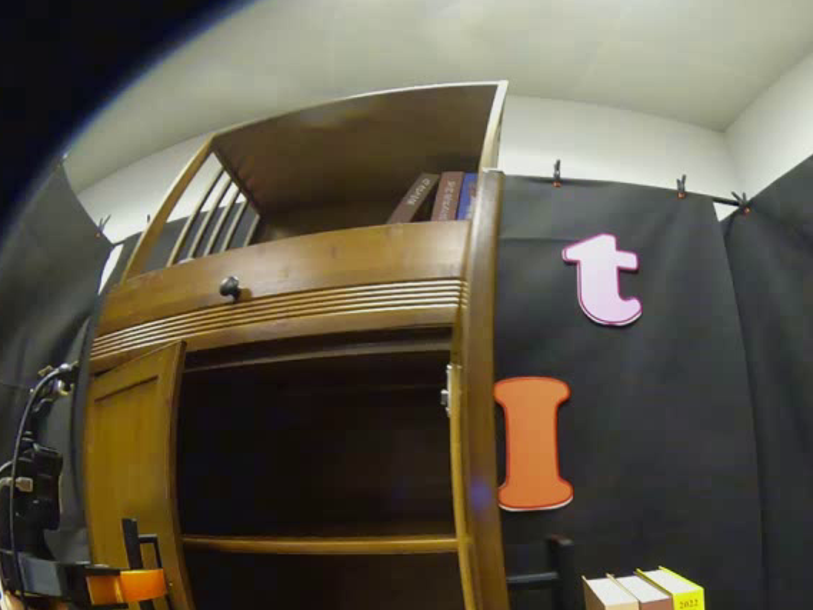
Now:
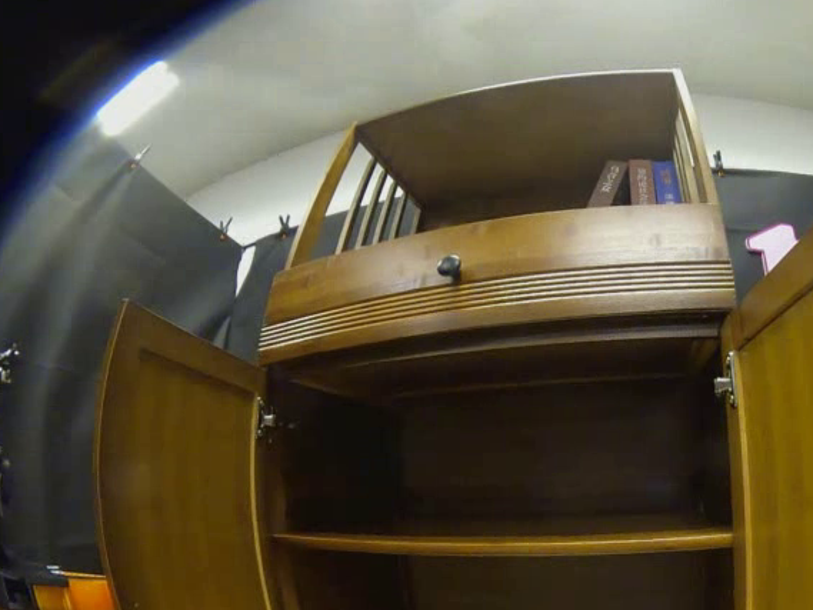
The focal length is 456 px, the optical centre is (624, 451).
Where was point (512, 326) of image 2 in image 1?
[268, 343]
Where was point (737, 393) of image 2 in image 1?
[452, 406]
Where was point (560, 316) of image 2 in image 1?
[305, 334]
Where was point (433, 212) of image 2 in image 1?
[271, 218]
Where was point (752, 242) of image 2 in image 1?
[568, 252]
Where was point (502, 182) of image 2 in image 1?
[333, 190]
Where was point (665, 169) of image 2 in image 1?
[471, 182]
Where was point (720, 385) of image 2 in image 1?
[444, 397]
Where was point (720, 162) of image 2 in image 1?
[559, 172]
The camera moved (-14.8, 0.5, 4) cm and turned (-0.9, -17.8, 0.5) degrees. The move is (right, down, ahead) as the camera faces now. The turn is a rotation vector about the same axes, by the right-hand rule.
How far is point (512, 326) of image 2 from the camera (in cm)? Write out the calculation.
In image 1: (268, 343)
Lens distortion: too large to triangulate
Estimated depth ≈ 44.9 cm
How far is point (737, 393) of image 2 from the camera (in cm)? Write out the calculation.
In image 1: (452, 406)
Lens distortion: too large to triangulate
Estimated depth ≈ 44.8 cm
